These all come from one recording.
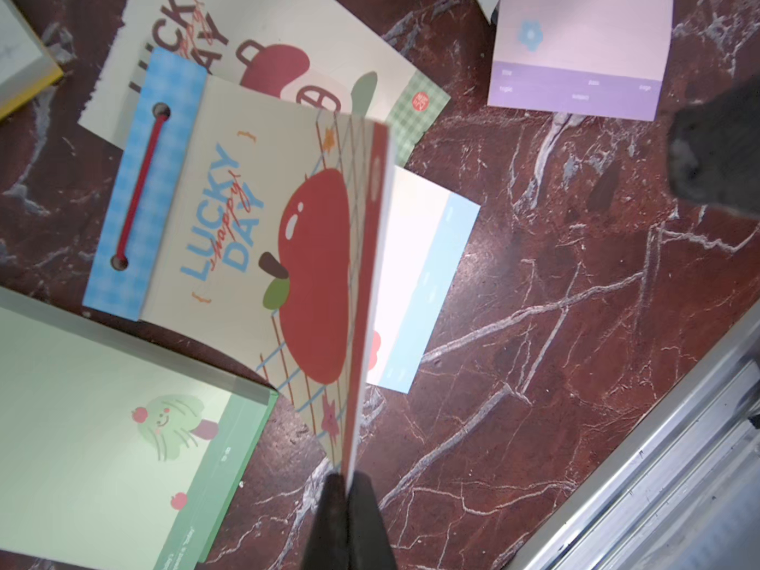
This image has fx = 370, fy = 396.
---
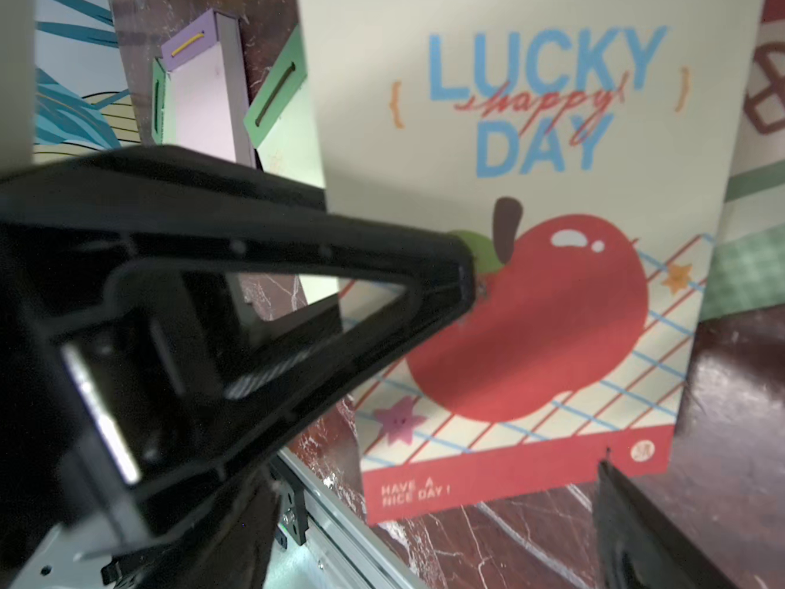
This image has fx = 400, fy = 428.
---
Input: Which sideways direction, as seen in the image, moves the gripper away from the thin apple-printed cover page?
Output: Left.
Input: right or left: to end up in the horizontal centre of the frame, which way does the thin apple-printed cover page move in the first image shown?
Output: Right.
